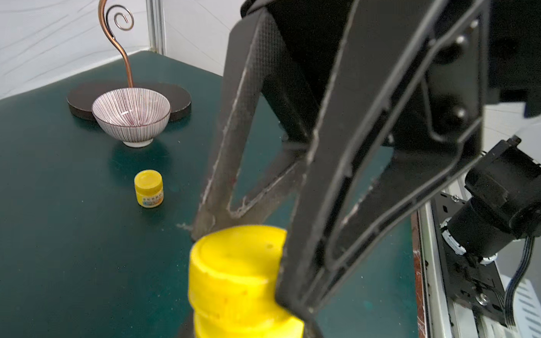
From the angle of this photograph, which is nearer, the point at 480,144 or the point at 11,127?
the point at 480,144

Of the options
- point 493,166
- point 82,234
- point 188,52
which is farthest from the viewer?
point 188,52

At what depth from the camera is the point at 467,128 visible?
0.078 meters

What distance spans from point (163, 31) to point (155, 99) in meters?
0.394

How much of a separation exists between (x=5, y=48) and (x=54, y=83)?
8.3 cm

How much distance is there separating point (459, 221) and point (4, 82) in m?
0.757

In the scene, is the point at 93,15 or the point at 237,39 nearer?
the point at 237,39

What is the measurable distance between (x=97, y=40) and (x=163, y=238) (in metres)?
0.524

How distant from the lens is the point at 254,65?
8.4 centimetres

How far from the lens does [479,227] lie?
337 millimetres

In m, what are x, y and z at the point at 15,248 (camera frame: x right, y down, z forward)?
(-0.271, 0.079, 0.253)

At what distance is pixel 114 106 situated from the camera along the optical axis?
1.320 ft

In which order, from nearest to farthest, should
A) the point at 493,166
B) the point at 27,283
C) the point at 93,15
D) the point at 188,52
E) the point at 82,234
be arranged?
1. the point at 27,283
2. the point at 82,234
3. the point at 493,166
4. the point at 93,15
5. the point at 188,52

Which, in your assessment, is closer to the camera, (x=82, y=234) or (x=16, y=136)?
(x=82, y=234)

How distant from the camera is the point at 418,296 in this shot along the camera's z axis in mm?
315

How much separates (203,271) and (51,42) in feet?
2.114

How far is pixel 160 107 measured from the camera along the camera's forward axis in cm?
42.2

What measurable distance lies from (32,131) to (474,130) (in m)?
0.531

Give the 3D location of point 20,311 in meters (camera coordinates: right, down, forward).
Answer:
(-0.226, 0.121, 0.215)

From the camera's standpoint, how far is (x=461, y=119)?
7.7 centimetres

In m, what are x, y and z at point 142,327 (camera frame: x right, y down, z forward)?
(-0.119, 0.137, 0.227)

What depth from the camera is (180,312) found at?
244 millimetres

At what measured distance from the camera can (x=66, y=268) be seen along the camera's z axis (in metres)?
0.250
